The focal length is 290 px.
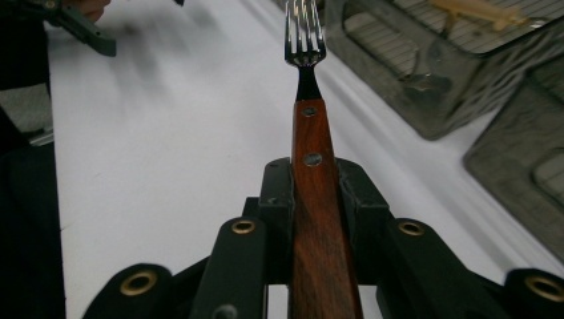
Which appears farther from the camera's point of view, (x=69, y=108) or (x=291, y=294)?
(x=69, y=108)

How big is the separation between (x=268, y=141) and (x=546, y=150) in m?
0.167

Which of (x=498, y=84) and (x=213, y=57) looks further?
(x=213, y=57)

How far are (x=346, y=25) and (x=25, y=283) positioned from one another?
0.360 m

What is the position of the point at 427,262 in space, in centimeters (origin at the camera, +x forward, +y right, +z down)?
(5.7, 2.9, 2.0)

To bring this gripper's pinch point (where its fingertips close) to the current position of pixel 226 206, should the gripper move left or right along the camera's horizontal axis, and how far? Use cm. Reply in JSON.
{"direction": "left", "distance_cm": 4.7}

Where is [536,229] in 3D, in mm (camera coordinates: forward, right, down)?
(167, 148, 41)

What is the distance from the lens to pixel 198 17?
0.346 meters

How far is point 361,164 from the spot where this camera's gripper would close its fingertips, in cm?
10.8

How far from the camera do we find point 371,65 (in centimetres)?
23.2

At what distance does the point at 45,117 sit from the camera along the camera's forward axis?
4.066ft

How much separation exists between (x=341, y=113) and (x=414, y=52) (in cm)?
7.0

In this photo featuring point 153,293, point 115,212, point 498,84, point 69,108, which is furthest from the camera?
point 69,108

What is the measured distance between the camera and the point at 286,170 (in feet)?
0.304

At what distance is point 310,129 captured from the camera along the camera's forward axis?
11.7 cm

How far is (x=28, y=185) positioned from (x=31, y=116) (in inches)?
50.01

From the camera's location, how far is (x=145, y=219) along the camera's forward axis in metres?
0.204

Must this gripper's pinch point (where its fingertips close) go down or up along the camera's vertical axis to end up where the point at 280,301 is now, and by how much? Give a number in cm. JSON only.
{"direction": "down", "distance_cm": 7.5}

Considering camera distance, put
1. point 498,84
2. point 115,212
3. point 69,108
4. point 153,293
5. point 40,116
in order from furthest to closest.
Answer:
point 40,116, point 69,108, point 115,212, point 498,84, point 153,293

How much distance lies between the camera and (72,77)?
0.308m

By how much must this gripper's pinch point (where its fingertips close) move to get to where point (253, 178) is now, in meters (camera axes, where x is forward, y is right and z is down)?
(0.100, -0.030, 0.008)

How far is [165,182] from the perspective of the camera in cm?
22.0

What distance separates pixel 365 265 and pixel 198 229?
145 mm

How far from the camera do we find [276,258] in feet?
0.246

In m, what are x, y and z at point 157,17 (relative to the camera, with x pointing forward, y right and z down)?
(0.356, -0.154, -0.176)

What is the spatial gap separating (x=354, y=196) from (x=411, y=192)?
0.445ft

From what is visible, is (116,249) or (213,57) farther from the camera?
(213,57)
